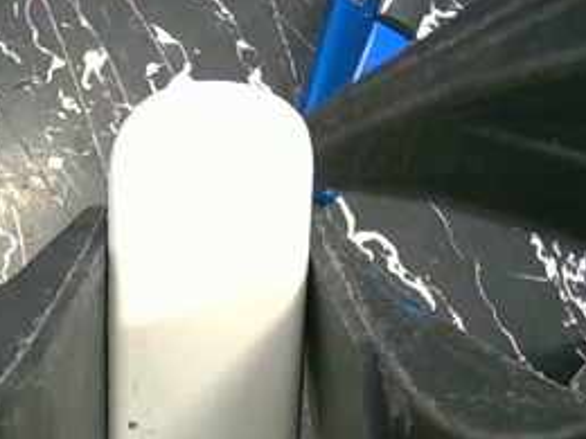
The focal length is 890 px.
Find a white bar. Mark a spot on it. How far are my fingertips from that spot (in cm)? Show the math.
Where the fingertips would meet: at (209, 234), depth ≈ 14.9 cm
White bar: at (206, 390), depth ≈ 12.2 cm
Forward = object depth − fingertip depth = 12.2 − 14.9 = -2.7 cm
Right of the fingertips ≈ 0.0 cm
Down from the fingertips ≈ 1.8 cm
Total distance = √(forward² + right² + down²) = √((-2.7)² + 0.0² + 1.8²) = 3.2 cm
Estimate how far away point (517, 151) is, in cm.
16.6
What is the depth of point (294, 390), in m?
0.125
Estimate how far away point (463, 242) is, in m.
0.491
